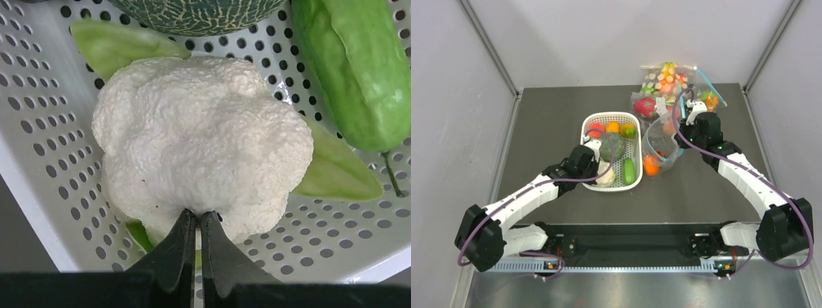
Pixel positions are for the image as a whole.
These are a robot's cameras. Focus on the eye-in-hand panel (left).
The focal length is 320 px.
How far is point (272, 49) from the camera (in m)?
0.210
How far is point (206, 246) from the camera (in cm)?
10.1
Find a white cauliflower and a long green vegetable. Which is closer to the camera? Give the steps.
White cauliflower: pixel (201, 152), depth ≈ 13.4 cm
Long green vegetable: pixel (356, 63), depth ≈ 17.0 cm
Depths: 13.4 < 17.0
Closer to the camera: white cauliflower
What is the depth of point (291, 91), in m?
0.215
